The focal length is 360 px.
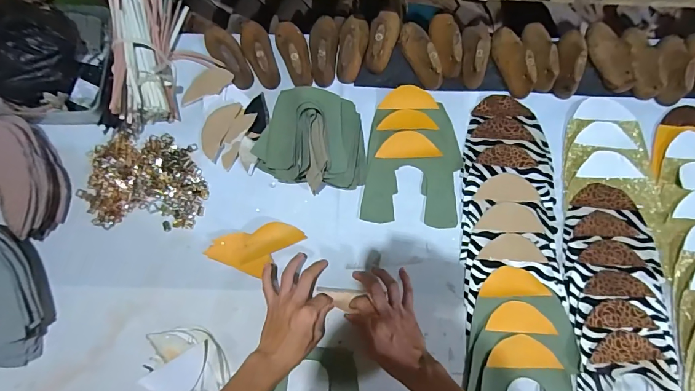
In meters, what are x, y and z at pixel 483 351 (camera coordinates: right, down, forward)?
(0.204, 0.234, 0.539)

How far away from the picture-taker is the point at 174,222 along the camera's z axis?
0.593 m

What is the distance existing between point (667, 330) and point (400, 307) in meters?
0.419

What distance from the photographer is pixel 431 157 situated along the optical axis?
61.7 centimetres

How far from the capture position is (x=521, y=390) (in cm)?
53.0

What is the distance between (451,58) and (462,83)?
0.050 metres

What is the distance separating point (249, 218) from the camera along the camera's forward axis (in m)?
0.602

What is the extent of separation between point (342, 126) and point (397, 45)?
0.694 ft

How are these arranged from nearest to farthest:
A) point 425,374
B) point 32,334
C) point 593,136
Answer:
point 425,374 < point 32,334 < point 593,136

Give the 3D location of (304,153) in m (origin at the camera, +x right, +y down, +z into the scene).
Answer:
(-0.066, -0.065, 0.558)

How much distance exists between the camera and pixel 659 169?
0.614 m

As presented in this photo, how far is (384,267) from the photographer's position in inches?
22.63

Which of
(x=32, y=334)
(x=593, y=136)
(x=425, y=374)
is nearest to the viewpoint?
(x=425, y=374)

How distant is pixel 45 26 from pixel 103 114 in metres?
0.140

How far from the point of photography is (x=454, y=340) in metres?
0.548

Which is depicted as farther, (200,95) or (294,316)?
(200,95)

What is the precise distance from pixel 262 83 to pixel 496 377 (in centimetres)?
60.9

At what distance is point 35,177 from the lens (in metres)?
0.548

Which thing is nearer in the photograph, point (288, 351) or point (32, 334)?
point (288, 351)

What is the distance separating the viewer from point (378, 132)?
0.629 m

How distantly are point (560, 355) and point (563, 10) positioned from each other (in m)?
0.786

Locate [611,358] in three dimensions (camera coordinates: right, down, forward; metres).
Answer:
(0.393, 0.244, 0.537)
